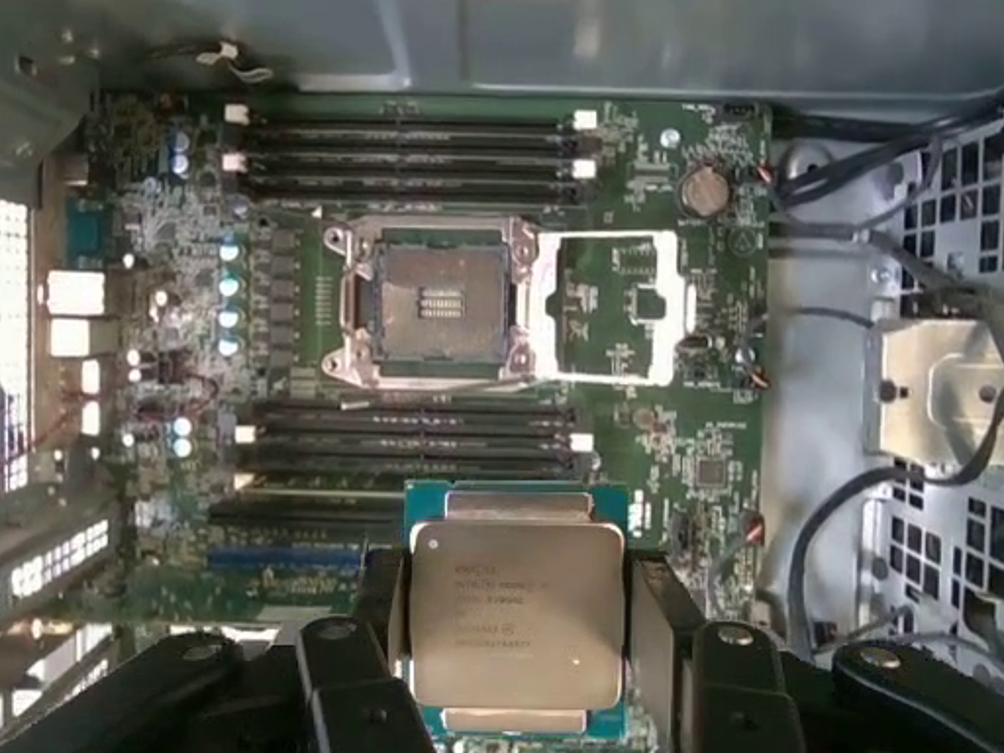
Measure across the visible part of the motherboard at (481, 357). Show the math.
Real size ≈ 27.7 cm
Edges: (122, 357), (755, 357)
Apparent size = 755 − 122 = 633 px
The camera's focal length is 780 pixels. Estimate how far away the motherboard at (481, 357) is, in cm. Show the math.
Depth = focal length × real size / apparent size = 780 × 27.7 / 633 = 34.1 cm
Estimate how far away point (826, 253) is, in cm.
35.5
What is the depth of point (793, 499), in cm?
35.9
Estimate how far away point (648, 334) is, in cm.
34.3
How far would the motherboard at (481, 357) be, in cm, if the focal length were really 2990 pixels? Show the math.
Depth = focal length × real size / apparent size = 2990 × 27.7 / 633 = 130.8 cm
